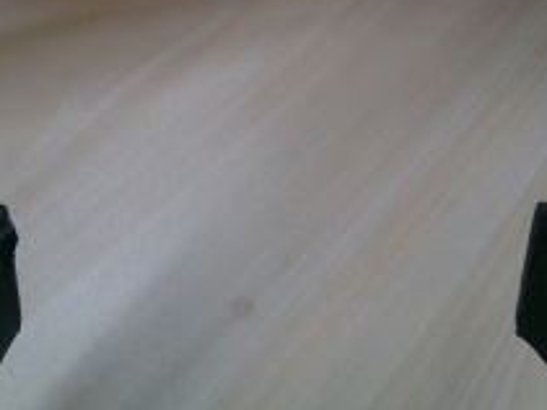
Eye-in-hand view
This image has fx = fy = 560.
The image puts the spot at pixel (19, 341) at a depth of 14.0 centimeters.
The depth at the spot at pixel (278, 320) is 16.1 centimeters.
The vector from the spot at pixel (493, 398) to the spot at pixel (19, 341) has a length of 13.2 centimeters.
The spot at pixel (384, 297) lies at a distance from the spot at pixel (224, 281) of about 4.9 centimeters.
The spot at pixel (493, 253) sits 19.0 centimeters from the camera.
The distance from the camera to the spot at pixel (32, 50) is 17.9 centimeters.
